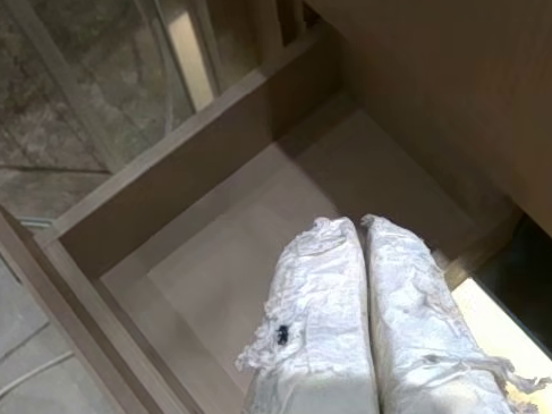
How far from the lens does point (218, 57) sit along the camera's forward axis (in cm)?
89.1

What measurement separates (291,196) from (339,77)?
0.150 m

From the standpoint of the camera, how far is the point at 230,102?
30.50 inches

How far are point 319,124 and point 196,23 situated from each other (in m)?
0.179

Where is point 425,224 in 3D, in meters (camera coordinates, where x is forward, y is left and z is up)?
(0.816, -0.164, -0.020)

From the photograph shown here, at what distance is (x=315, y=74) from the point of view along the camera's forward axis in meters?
0.842

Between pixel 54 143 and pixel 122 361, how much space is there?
0.633 m

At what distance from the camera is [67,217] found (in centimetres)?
74.6

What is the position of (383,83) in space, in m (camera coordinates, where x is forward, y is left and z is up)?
(0.772, -0.110, 0.125)

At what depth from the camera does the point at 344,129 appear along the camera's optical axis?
88.1 centimetres

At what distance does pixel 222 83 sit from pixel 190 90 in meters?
0.044

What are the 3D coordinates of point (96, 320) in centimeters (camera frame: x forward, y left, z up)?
(69.1, 16.9, -10.8)

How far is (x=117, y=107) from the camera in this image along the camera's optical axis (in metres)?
1.222

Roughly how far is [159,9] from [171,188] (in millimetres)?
186

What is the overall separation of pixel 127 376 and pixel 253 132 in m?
0.319

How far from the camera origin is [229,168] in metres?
0.860

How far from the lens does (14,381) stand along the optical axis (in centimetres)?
106.6

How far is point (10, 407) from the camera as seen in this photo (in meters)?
1.048
